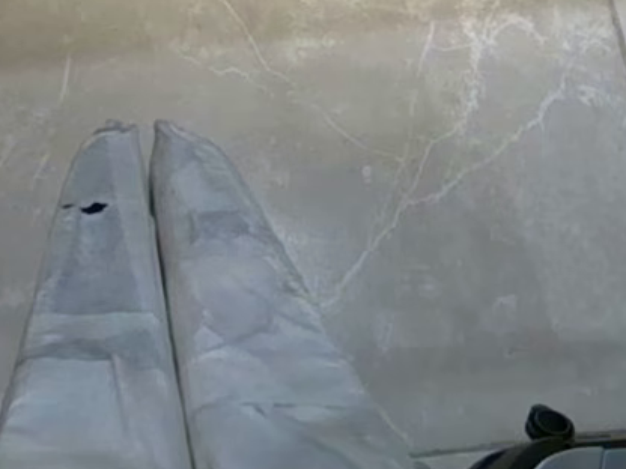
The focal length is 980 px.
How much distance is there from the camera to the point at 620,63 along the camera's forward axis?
0.475m

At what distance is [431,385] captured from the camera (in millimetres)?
424

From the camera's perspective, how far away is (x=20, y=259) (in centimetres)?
39.6

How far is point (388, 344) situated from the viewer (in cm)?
42.4

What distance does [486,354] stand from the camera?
0.433 m

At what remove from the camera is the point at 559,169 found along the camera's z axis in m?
0.458

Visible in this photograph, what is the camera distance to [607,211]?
459 millimetres

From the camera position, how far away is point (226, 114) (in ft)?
1.416

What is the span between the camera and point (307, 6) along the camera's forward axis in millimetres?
450
